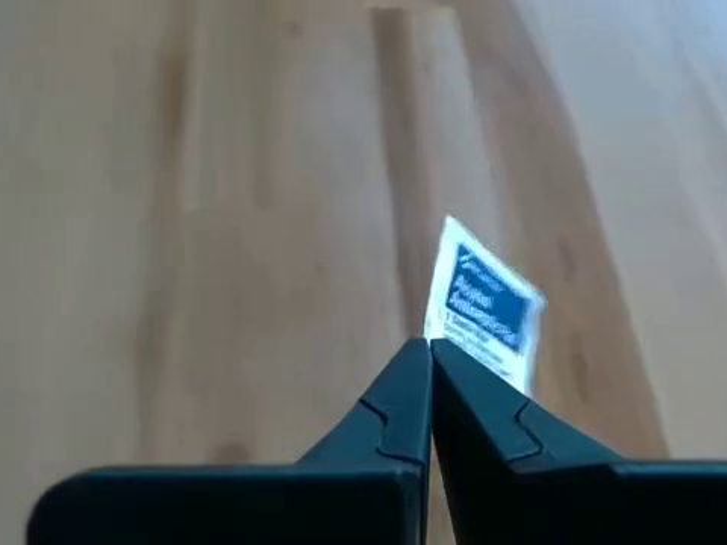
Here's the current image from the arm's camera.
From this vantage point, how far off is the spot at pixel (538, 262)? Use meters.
0.194
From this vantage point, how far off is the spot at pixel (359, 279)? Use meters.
0.193
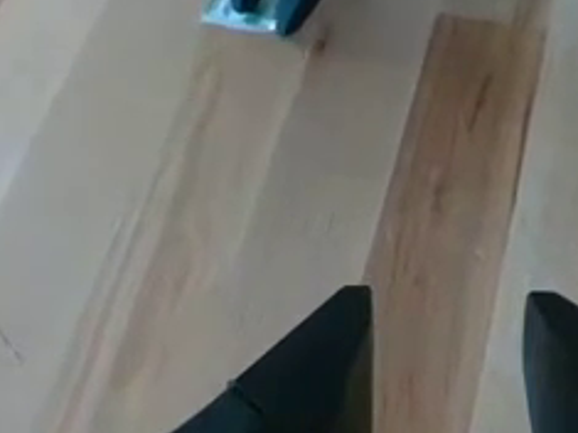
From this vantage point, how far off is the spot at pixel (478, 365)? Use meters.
0.244
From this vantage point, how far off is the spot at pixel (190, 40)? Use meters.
0.323
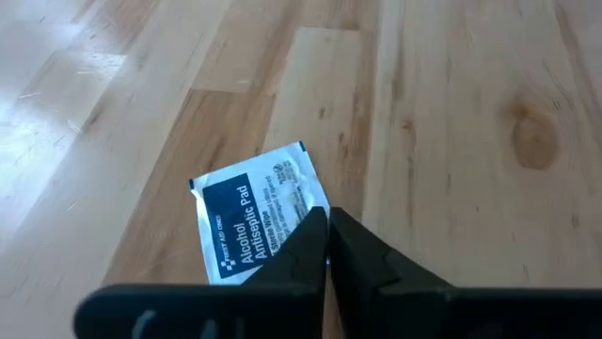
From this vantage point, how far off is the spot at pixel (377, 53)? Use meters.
0.140
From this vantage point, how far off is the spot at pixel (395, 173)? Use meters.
0.112
